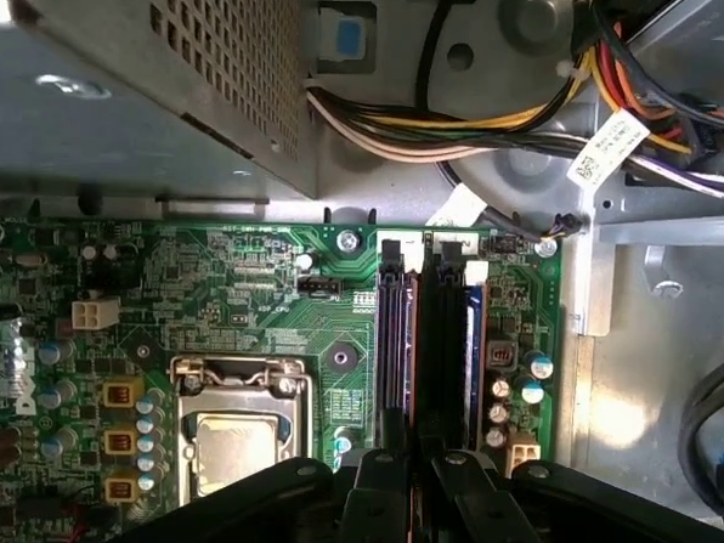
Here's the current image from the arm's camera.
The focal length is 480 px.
the grey power supply box at (x=142, y=80) depth (from camera): 4.9 centimetres
the bluish strip at (x=475, y=334) / the grey power supply box at (x=142, y=80) distance: 12.4 centimetres
camera depth of pixel (x=191, y=253): 17.9 centimetres
distant one of the CPU socket at (x=239, y=437), the bluish strip at (x=475, y=334): the CPU socket
depth at pixel (x=3, y=527): 18.9 centimetres
Distance (the CPU socket at (x=239, y=437), pixel (x=191, y=253)): 7.1 centimetres
lens-to-pixel (x=96, y=402) distance: 18.4 centimetres
